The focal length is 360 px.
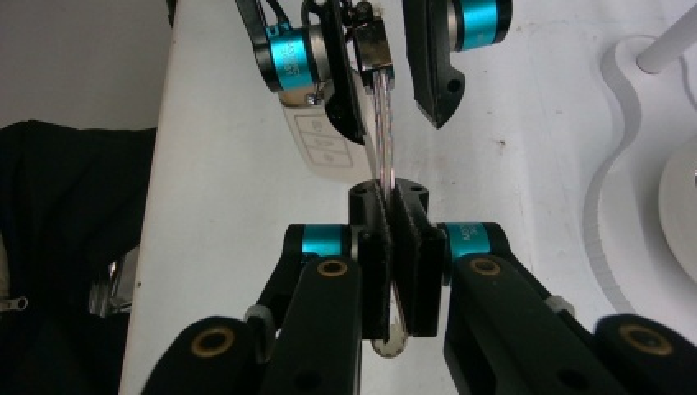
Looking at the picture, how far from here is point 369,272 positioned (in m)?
0.078

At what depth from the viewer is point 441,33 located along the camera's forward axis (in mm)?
89

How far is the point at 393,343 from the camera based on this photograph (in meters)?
0.090

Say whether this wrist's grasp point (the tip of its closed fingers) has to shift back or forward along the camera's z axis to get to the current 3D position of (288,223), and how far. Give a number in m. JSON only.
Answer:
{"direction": "forward", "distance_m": 0.136}

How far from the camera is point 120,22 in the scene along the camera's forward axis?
1074 millimetres

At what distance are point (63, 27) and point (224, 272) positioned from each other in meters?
1.260

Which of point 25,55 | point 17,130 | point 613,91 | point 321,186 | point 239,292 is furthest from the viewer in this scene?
point 25,55

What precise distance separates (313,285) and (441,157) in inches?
8.76

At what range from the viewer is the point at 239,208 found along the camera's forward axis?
0.251 m

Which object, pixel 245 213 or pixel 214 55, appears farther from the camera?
pixel 214 55

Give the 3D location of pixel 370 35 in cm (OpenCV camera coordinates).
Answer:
(0.5, -3.9, 8.7)

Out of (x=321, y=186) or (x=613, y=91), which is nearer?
(x=321, y=186)

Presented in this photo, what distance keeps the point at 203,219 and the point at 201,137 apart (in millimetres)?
65

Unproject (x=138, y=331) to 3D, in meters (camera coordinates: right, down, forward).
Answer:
(-0.132, 0.085, 0.224)

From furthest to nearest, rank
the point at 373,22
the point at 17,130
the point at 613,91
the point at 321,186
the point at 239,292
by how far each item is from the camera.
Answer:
the point at 17,130
the point at 613,91
the point at 321,186
the point at 239,292
the point at 373,22

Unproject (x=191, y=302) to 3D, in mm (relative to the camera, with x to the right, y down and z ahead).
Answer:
(-101, 68, 230)

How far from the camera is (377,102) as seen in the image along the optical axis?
0.294ft

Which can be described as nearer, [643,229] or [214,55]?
[643,229]

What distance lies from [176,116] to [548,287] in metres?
0.294

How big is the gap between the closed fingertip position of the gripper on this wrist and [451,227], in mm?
38

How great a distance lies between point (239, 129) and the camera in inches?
10.68

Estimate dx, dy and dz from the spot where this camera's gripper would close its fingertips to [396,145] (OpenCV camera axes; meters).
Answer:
(0.028, -0.045, 0.156)

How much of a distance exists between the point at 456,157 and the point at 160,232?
218 mm

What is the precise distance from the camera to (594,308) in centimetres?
23.3

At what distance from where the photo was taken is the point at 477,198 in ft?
0.842

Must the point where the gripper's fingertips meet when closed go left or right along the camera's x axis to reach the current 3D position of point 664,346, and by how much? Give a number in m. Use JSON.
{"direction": "right", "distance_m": 0.036}

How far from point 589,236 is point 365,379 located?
178 mm
